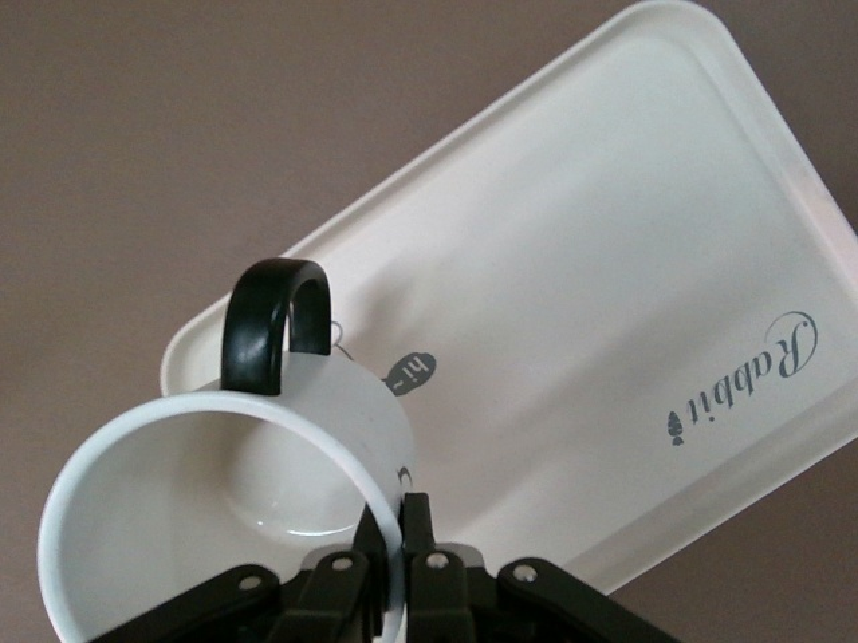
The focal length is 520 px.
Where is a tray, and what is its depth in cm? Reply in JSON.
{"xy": [599, 291], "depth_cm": 24.7}
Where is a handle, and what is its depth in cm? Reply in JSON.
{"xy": [282, 288], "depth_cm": 14.1}
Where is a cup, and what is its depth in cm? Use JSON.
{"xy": [258, 468], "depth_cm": 19.8}
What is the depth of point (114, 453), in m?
0.131
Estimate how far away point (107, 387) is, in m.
0.258
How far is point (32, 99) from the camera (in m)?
0.247
